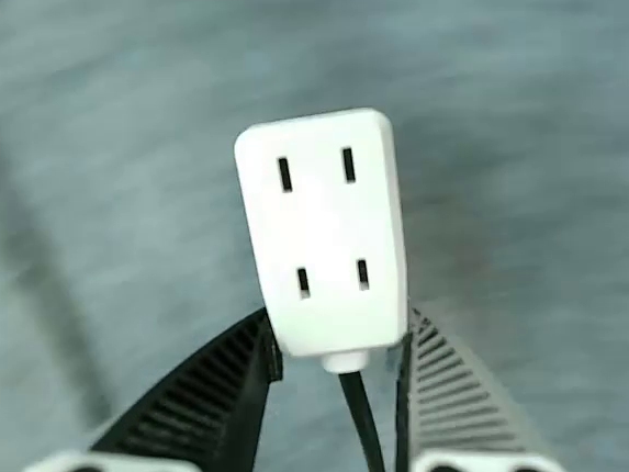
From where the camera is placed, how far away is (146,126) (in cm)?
13.5

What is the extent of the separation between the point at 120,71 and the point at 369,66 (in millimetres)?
65

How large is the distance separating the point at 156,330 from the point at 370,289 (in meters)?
0.081

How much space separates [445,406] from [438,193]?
0.056m

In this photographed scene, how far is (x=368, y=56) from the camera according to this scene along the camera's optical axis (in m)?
0.120

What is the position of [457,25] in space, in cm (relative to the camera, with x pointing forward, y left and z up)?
(11.4, -3.2, 4.8)

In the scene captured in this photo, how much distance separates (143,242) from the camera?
0.146 m

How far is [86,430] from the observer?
0.561ft

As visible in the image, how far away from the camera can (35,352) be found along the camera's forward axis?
16.6 cm

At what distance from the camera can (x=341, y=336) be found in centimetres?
10.8

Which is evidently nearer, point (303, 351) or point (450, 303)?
point (303, 351)

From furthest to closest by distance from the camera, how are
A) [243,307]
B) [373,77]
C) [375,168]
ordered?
1. [243,307]
2. [373,77]
3. [375,168]

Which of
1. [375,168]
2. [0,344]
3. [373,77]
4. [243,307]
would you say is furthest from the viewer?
[0,344]

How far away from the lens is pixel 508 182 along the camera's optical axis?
122 mm

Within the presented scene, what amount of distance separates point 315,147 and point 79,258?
9.3 cm

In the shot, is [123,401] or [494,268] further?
[123,401]

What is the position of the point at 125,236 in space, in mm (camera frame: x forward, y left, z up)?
(146, 56, 0)

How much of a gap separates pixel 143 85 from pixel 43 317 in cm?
8.4

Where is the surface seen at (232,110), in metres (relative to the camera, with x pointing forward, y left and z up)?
(0.129, 0.021, 0.033)

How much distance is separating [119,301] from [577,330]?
5.17 inches

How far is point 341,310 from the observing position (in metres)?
0.107

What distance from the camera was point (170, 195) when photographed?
0.140 meters

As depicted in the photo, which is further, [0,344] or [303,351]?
[0,344]
